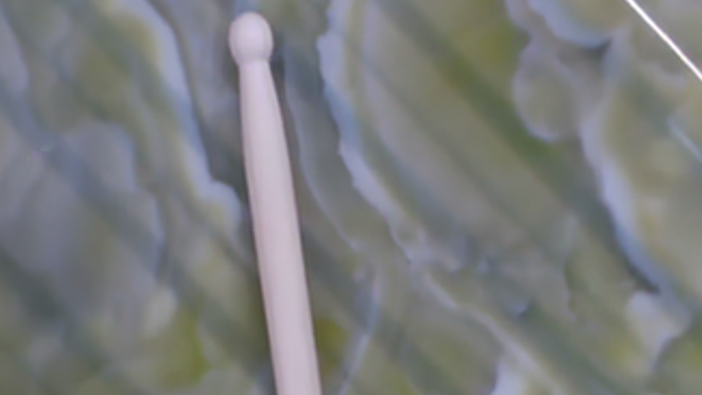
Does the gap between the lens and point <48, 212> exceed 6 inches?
yes
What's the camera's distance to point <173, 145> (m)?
0.337 meters
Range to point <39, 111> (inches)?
13.2 inches
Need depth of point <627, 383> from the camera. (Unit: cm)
33.8 centimeters
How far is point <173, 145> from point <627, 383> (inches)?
7.0 inches
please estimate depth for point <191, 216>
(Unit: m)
0.336 meters
